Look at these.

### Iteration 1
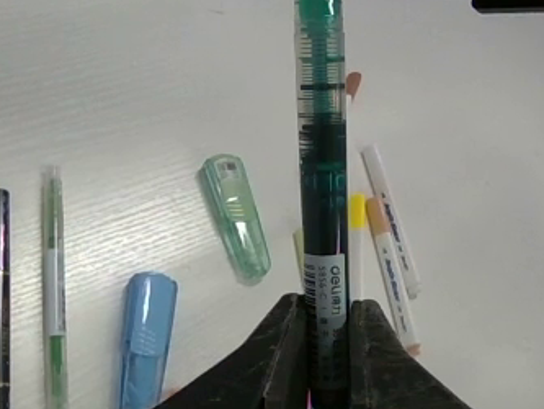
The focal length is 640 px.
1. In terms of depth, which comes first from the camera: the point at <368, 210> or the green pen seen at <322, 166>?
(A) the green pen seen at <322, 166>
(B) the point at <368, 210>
(A) the green pen seen at <322, 166>
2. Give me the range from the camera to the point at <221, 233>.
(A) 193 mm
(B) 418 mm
(B) 418 mm
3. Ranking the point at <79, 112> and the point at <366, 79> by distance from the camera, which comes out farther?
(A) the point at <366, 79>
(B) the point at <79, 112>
(A) the point at <366, 79>
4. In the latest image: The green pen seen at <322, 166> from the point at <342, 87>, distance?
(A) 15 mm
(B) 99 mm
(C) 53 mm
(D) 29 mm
(A) 15 mm

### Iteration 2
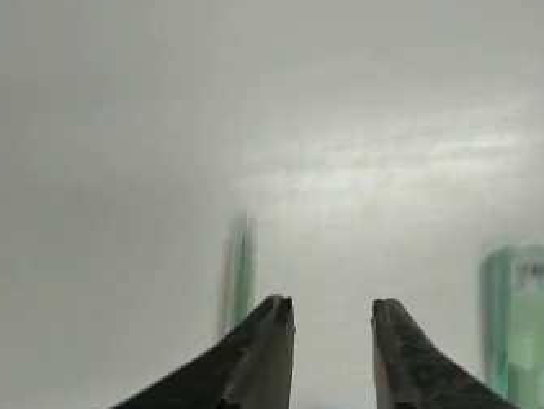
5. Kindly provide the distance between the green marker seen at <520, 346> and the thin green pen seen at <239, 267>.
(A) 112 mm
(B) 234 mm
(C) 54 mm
(A) 112 mm

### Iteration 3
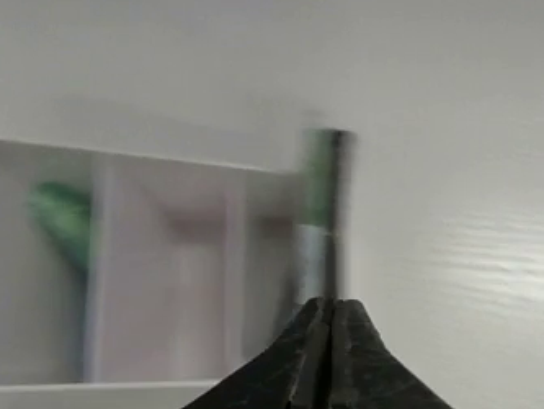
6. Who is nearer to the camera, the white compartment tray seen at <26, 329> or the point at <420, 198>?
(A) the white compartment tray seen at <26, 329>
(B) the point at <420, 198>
(A) the white compartment tray seen at <26, 329>
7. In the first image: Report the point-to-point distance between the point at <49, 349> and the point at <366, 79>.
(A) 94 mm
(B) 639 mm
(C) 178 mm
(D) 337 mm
(D) 337 mm

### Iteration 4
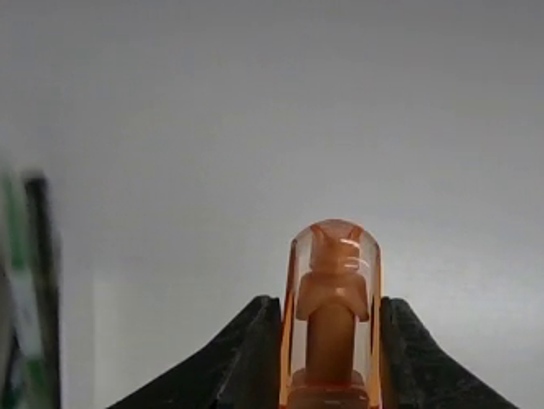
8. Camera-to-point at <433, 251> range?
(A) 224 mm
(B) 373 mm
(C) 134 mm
(B) 373 mm
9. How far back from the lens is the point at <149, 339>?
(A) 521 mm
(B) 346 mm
(B) 346 mm

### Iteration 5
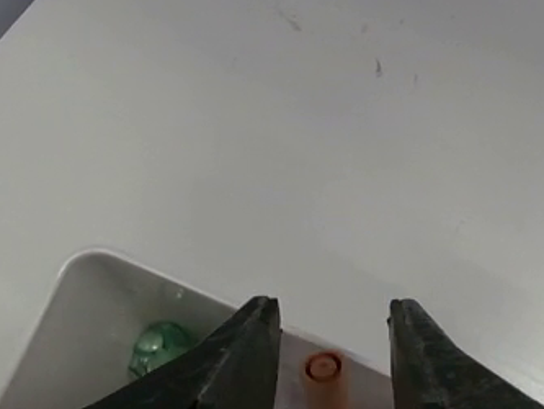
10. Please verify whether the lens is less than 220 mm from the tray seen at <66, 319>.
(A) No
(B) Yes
(B) Yes
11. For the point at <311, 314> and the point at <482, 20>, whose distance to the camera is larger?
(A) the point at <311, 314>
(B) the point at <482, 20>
(B) the point at <482, 20>
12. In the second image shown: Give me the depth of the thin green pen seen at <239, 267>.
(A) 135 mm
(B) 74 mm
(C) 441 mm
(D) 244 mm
(D) 244 mm
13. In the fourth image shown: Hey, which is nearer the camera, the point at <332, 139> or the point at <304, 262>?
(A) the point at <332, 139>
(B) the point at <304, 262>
(B) the point at <304, 262>
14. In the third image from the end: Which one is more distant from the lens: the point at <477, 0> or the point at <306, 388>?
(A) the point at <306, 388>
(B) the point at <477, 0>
(B) the point at <477, 0>
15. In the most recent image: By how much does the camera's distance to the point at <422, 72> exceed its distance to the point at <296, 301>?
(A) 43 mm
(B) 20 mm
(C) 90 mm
(A) 43 mm
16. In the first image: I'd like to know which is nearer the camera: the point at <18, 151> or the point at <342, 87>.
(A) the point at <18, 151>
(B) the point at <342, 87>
(B) the point at <342, 87>
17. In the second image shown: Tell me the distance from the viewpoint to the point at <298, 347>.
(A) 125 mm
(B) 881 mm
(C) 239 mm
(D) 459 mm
(C) 239 mm
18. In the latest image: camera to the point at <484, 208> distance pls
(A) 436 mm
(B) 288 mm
(B) 288 mm
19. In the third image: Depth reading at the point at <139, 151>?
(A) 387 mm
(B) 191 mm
(A) 387 mm
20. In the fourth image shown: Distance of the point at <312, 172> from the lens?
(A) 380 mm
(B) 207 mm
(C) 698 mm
(A) 380 mm
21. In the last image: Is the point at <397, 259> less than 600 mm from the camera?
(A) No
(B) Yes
(B) Yes
